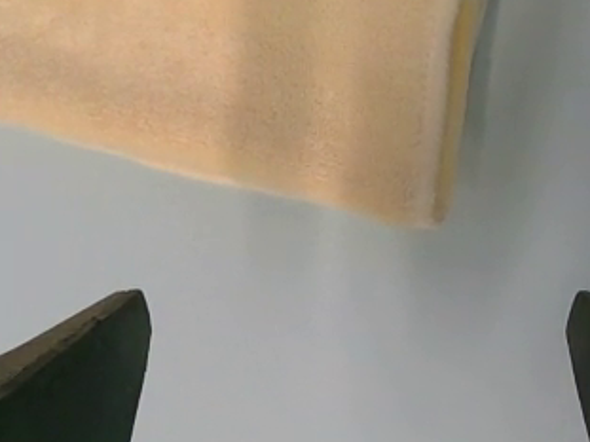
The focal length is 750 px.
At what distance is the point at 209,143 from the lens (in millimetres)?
260

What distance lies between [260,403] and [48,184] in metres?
0.133

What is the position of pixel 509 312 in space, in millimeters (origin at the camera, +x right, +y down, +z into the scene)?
(69, 29, 230)

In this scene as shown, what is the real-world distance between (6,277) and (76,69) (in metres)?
0.118

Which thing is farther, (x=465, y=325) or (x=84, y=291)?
(x=84, y=291)

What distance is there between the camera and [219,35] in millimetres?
249

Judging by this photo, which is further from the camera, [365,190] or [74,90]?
[74,90]

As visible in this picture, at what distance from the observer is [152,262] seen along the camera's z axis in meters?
0.302

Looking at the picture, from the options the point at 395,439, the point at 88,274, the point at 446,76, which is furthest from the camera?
the point at 88,274

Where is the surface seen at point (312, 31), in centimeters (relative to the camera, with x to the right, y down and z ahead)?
(0.6, -6.0, 23.2)

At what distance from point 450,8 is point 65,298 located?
212 mm

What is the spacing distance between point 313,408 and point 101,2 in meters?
0.166

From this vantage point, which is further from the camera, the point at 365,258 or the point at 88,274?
the point at 88,274

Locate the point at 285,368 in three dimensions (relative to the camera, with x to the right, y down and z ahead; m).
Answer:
(-0.003, 0.055, 0.277)

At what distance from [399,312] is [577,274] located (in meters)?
0.062

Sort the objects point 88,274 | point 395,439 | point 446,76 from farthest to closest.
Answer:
point 88,274 → point 395,439 → point 446,76

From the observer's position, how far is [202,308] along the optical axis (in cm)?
29.3

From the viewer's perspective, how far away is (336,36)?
22.9 centimetres

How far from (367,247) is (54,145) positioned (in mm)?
150

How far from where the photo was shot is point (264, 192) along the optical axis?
0.885ft

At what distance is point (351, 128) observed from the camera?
0.764 ft

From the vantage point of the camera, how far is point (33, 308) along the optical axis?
343 mm

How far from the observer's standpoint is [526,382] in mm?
230
